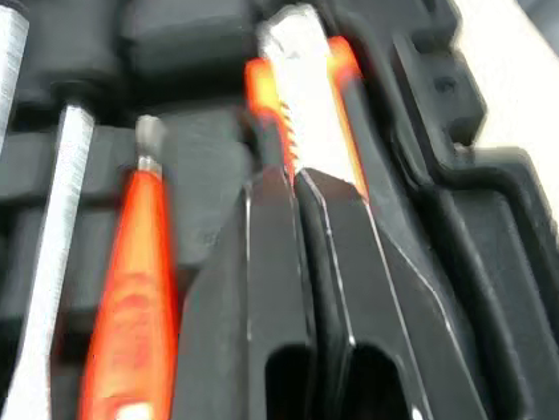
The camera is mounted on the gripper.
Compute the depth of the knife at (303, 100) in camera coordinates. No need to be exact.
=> 5 inches.
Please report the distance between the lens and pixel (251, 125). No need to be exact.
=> 5 inches.
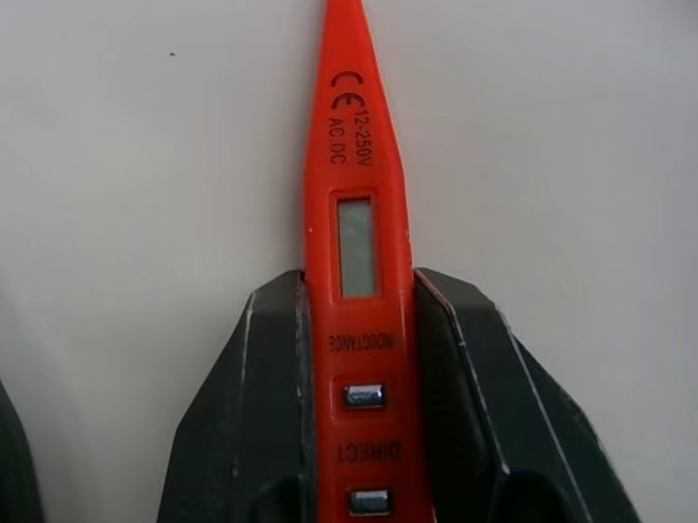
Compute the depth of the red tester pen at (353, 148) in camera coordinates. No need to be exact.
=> 4 inches.
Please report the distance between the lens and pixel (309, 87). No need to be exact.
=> 5 inches.
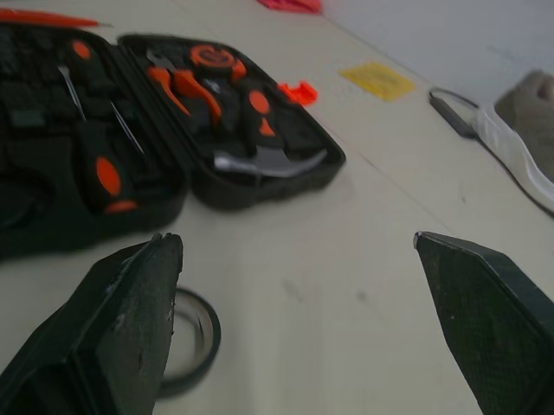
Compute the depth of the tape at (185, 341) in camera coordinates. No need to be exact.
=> 7 inches.
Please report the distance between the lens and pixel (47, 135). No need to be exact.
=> 9 inches.
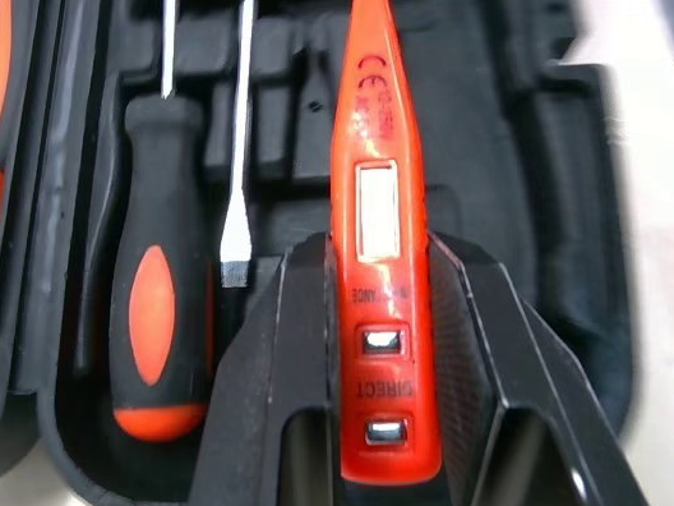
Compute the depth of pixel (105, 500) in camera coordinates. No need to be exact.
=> 4 inches.
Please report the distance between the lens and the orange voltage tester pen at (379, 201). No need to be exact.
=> 4 inches.
